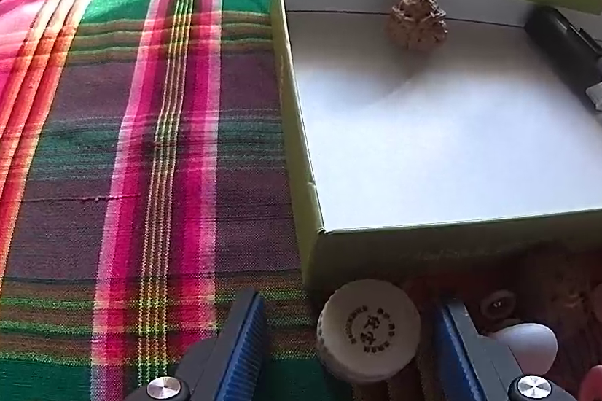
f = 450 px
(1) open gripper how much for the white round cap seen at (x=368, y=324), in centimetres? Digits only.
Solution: 2.7
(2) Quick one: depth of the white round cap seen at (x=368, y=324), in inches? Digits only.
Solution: 4.4
